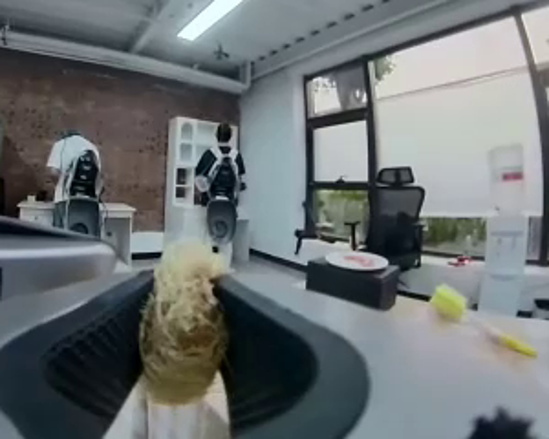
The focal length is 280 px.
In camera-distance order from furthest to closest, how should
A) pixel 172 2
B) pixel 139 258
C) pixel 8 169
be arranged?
1. pixel 139 258
2. pixel 8 169
3. pixel 172 2

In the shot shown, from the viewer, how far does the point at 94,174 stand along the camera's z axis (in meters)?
1.966

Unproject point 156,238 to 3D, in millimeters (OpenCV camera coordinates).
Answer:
(-1576, 321, 3598)

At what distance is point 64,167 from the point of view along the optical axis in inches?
74.67

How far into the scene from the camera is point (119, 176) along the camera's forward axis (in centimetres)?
312.5

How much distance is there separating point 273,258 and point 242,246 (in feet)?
1.595

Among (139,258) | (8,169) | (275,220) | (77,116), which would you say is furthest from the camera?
(275,220)

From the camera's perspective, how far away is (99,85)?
268.9 cm

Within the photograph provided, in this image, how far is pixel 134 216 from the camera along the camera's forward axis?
3358 millimetres

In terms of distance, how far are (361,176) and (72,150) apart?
3181 mm

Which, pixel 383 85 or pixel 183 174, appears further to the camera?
pixel 183 174

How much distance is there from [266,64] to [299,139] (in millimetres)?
1265

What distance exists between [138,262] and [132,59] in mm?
2622

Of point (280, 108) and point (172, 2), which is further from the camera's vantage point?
point (280, 108)

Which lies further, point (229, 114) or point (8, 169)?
point (229, 114)

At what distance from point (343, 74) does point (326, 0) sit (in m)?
1.092

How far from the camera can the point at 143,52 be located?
306.7 cm

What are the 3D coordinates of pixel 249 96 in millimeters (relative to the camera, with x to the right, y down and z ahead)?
(-334, -1994, 4207)

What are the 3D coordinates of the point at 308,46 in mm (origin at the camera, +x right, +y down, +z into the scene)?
(554, -2165, 3169)

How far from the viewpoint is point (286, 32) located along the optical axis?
299.1 cm

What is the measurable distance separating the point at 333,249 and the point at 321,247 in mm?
177

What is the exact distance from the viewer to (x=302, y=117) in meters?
3.775

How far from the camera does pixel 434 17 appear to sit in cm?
224.4
